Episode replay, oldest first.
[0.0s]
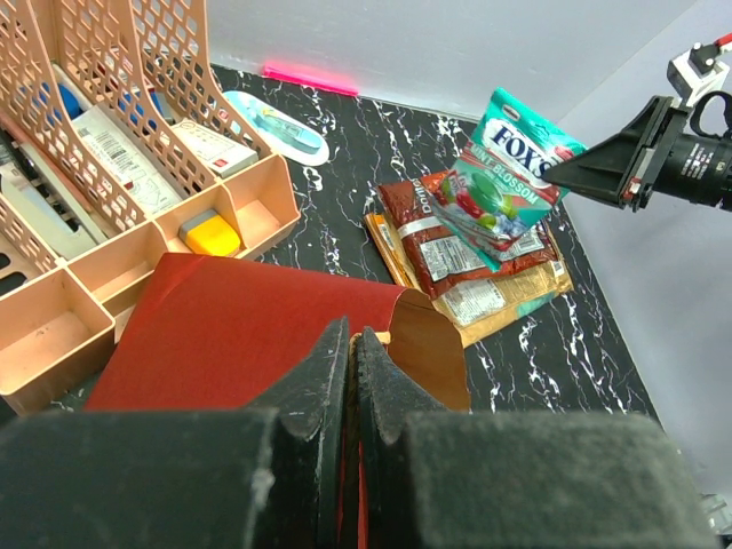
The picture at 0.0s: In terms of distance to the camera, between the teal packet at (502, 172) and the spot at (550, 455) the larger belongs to the teal packet at (502, 172).
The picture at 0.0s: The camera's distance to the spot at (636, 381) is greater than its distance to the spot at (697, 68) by 333 mm.
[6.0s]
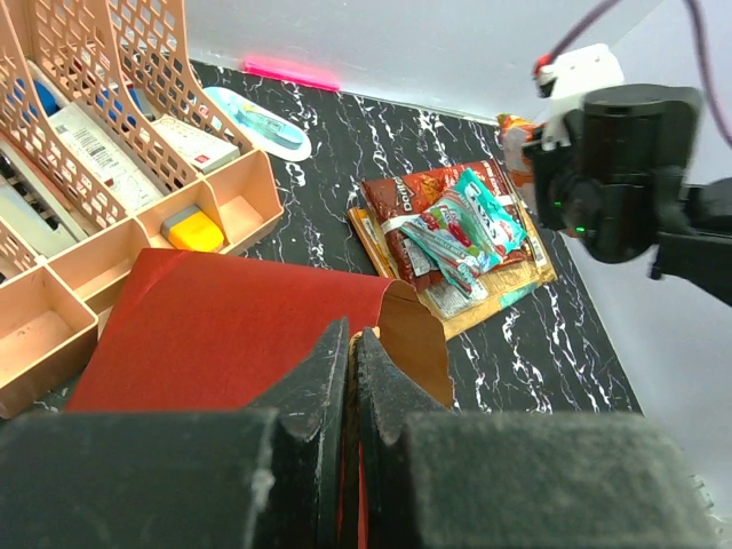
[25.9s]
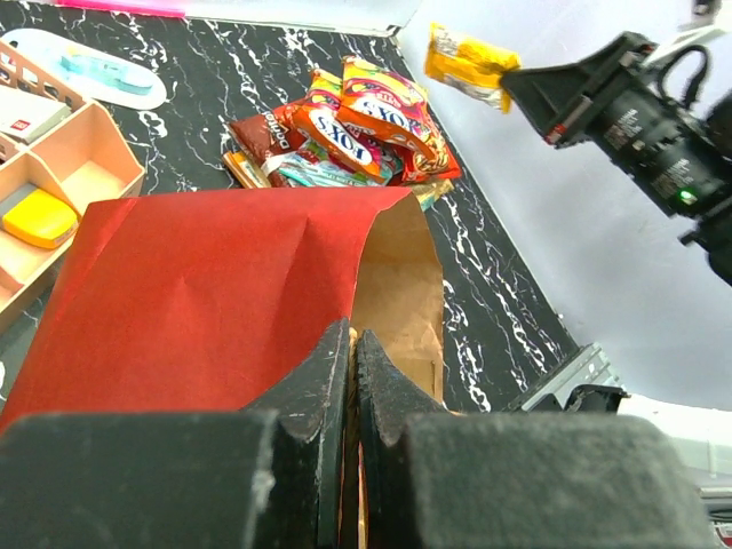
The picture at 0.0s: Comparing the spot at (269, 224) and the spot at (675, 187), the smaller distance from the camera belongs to the spot at (675, 187).
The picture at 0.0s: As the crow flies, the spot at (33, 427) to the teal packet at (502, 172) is 524 mm.
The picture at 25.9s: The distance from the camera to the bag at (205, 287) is 197 mm.
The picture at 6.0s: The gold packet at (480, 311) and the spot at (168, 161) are 445 mm apart.
